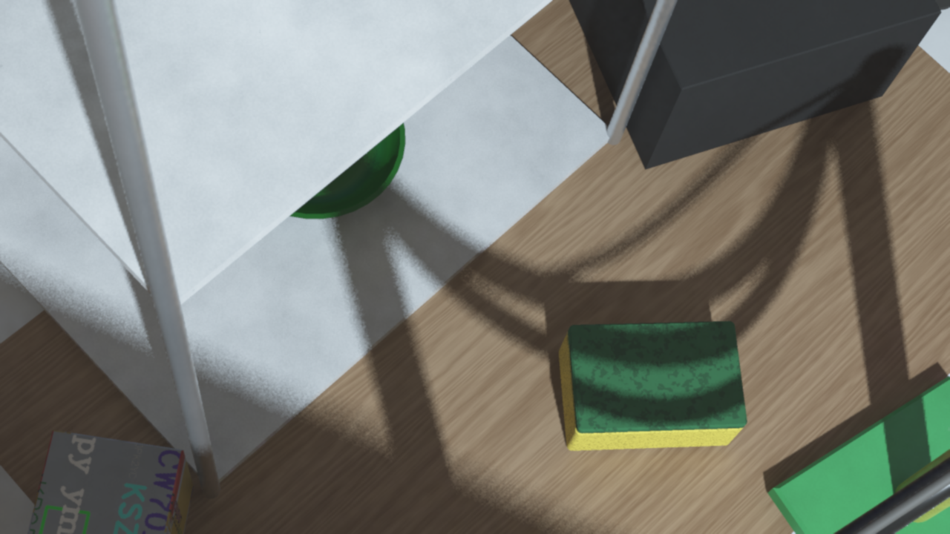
Please tell me the depth of the sponge at <651, 385> as seen from the camera. 81.5 cm
How far away does the point at <597, 76> sit from the point where this was shot? 92.6 cm
How far away from the viewer does the point at <713, 526> sit? 83.1 cm
Identify the one closer to the camera: the point at <679, 446> or the point at <168, 257>. the point at <168, 257>
How far apart, point to point, are the point at <679, 446> and the sponge at <651, 385>? 4.7 cm
